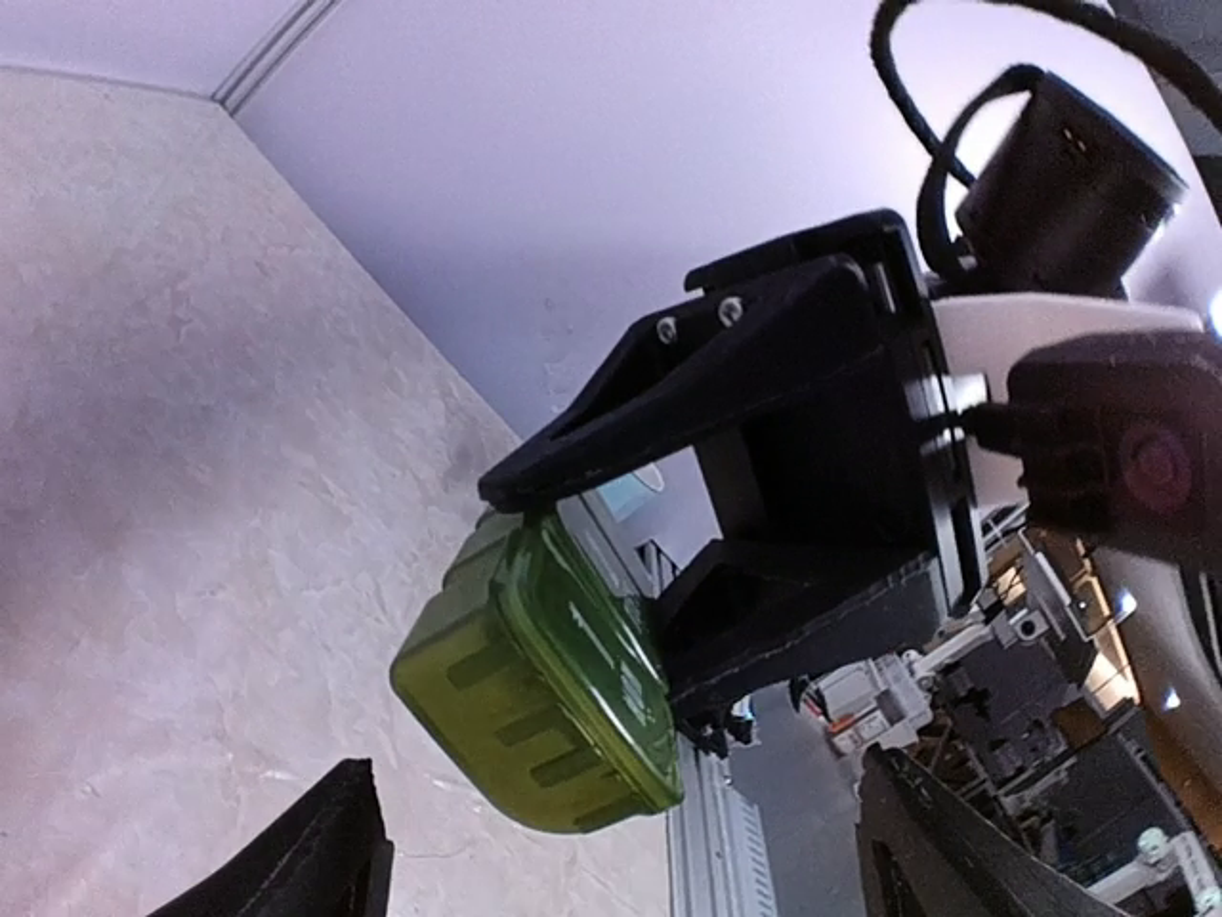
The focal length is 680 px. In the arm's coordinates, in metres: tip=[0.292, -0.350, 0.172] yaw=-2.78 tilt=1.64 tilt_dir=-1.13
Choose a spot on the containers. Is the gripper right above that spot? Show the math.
Containers: pixel (543, 679)
Spot straight below the gripper: (621, 793)
Gap right in the picture ≈ -0.028 m
Gap up in the picture ≈ -0.006 m (as if seen from straight overhead; perspective puts the point's pixel above the landing spot)
Picture right, in the arm's axes = (cos(yaw), sin(yaw)) = (cos(-2.78), sin(-2.78)) = (-0.935, -0.354)
Picture up, in the arm's axes = (-sin(yaw), cos(yaw)) = (0.354, -0.935)
Move = gap right × picture right + gap up × picture up = -0.028 × (-0.935, -0.354) + (-0.006) × (0.354, -0.935) = (0.024, 0.016) m
Target = tip + move = (0.292, -0.350) + (0.024, 0.016) = (0.316, -0.334) m
Distance to move = √(0.024² + 0.016²) = 0.029 m
Lined up (within 0.02 m)? 0.029 ≥ 0.02, so no
